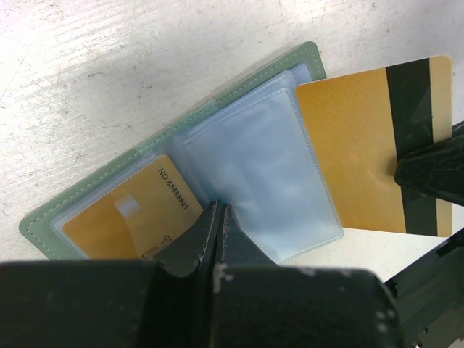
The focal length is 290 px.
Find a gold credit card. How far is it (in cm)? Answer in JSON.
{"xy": [142, 215], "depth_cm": 13.4}
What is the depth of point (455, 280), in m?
0.284
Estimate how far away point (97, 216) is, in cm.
12.9
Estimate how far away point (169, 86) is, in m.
0.128
